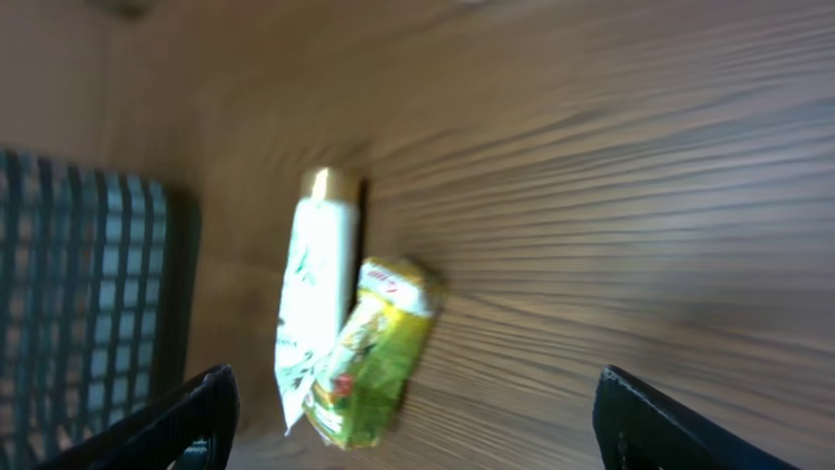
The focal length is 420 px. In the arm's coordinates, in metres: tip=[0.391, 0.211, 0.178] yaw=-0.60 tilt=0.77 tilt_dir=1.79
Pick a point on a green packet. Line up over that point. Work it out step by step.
Green packet: at (352, 398)
Going straight down, the gripper lands at: (597, 311)
Gap right in the image ≈ -0.146 m
Gap up in the image ≈ -0.063 m
Image right, in the arm's axes = (cos(yaw), sin(yaw)) = (cos(-0.60), sin(-0.60)) = (0.825, -0.565)
Image up, in the arm's axes = (-sin(yaw), cos(yaw)) = (0.565, 0.825)
Move = gap right · image right + gap up · image up = -0.146 · (0.825, -0.565) + (-0.063) · (0.565, 0.825) = (-0.156, 0.031) m
Target = tip + move = (0.391, 0.211) + (-0.156, 0.031) = (0.235, 0.242) m
Distance to move = √((-0.156)² + 0.031²) = 0.159 m
Lined up to begin with (within 0.02 m)? 0.159 ≥ 0.02, so no
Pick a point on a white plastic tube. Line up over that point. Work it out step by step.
White plastic tube: at (317, 289)
Going straight down, the gripper lands at: (597, 311)
Gap right in the image ≈ -0.197 m
Gap up in the image ≈ 0.007 m
Image right, in the arm's axes = (cos(yaw), sin(yaw)) = (cos(-0.60), sin(-0.60)) = (0.825, -0.565)
Image up, in the arm's axes = (-sin(yaw), cos(yaw)) = (0.565, 0.825)
Move = gap right · image right + gap up · image up = -0.197 · (0.825, -0.565) + 0.007 · (0.565, 0.825) = (-0.159, 0.117) m
Target = tip + move = (0.391, 0.211) + (-0.159, 0.117) = (0.232, 0.328) m
Distance to move = √((-0.159)² + 0.117²) = 0.197 m
Lined up to begin with (within 0.02 m)? 0.197 ≥ 0.02, so no
